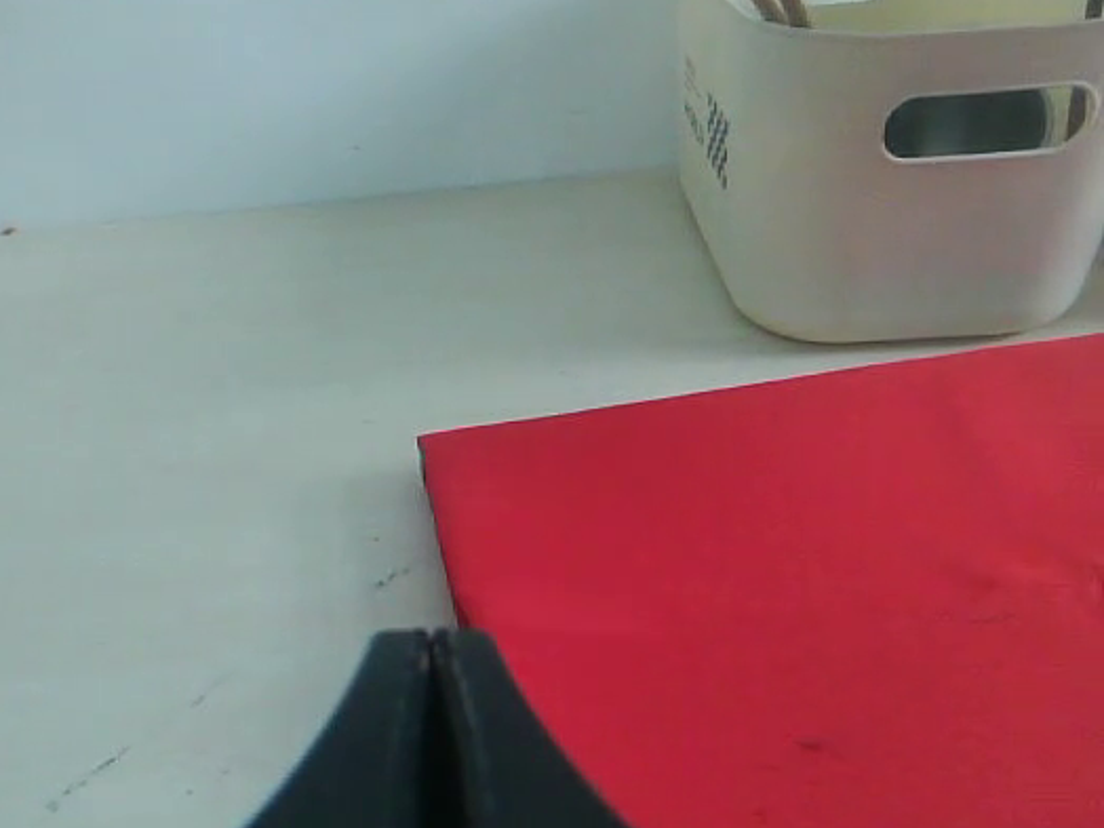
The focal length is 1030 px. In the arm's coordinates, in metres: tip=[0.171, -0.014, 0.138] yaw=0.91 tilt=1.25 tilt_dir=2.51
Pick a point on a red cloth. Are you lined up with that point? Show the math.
Red cloth: at (797, 612)
Where the gripper would land, going straight down: below the image
Offset right in the image: about 0.105 m
Offset up in the image: about 0.150 m
Image right, in the arm's axes = (cos(yaw), sin(yaw)) = (cos(0.91), sin(0.91)) = (0.614, 0.790)
Image up, in the arm's axes = (-sin(yaw), cos(yaw)) = (-0.790, 0.614)
Move = offset right * image right + offset up * image up = 0.105 * (0.614, 0.790) + 0.150 * (-0.790, 0.614) = (-0.054, 0.175) m
Target = tip + move = (0.171, -0.014) + (-0.054, 0.175) = (0.117, 0.161) m
Distance to move = sqrt((-0.054)^2 + 0.175^2) = 0.183 m
Lined up (within 0.02 m)? 0.183 >= 0.02, so no
